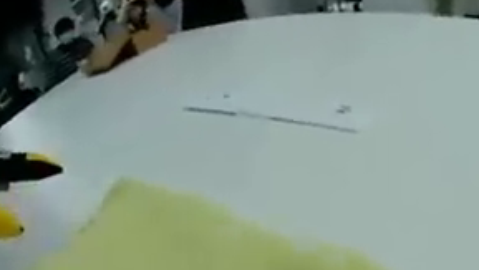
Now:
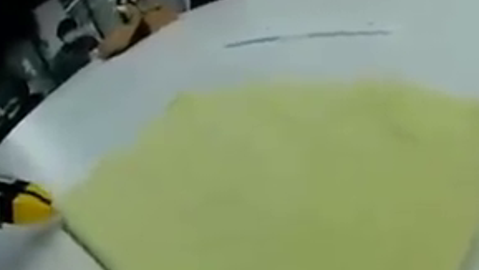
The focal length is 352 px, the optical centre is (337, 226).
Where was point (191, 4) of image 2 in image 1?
[182, 26]
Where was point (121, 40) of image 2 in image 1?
[105, 59]
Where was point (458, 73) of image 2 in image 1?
[431, 226]
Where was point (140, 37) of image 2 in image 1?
[124, 57]
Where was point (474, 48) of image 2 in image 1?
[460, 177]
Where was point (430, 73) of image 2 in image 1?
[396, 221]
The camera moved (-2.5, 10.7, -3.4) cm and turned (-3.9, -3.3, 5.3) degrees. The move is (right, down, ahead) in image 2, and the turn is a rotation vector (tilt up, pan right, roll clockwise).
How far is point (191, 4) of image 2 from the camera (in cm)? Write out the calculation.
Same point in image 1: (182, 26)
Lens distortion: too large to triangulate
Estimated depth: about 126.1 cm
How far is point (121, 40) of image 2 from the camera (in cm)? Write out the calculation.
Same point in image 1: (105, 59)
Lens distortion: too large to triangulate
Estimated depth: about 100.5 cm
